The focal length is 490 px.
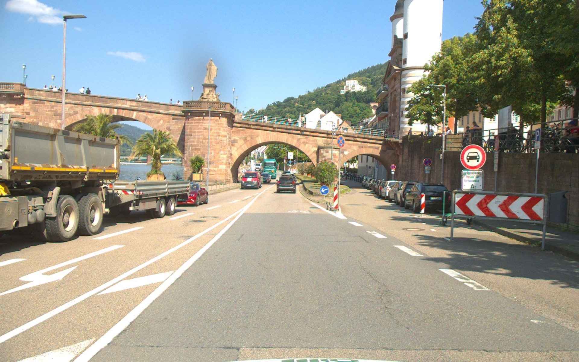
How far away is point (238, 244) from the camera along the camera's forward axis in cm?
1136

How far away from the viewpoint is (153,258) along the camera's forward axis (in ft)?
30.8

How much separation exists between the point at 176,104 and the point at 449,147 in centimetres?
4189

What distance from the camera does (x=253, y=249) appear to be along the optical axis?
34.5 feet

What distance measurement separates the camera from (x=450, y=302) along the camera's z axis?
616cm

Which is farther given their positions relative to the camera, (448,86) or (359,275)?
(448,86)

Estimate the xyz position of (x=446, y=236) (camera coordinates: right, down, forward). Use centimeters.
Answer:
(415, 152, 1332)

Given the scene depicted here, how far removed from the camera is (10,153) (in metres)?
9.35

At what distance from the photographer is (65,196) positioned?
1149 centimetres

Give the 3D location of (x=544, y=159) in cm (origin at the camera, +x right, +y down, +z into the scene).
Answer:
(846, -60, 1650)

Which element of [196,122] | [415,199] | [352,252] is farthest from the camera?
[196,122]

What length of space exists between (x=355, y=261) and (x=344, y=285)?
7.39ft

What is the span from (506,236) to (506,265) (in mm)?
5189

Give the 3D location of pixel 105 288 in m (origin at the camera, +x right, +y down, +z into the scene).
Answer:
(-2.63, 1.46, 6.77)

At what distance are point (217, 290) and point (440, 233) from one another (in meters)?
9.22

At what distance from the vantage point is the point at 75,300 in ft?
20.0

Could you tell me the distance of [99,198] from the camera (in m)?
13.2

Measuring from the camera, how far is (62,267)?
8322mm

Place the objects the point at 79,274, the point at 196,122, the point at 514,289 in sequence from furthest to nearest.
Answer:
the point at 196,122 > the point at 79,274 > the point at 514,289

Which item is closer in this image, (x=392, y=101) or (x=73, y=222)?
(x=73, y=222)

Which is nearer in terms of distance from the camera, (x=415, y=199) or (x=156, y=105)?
(x=415, y=199)

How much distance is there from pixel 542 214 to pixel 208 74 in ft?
181

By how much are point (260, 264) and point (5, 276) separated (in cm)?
405
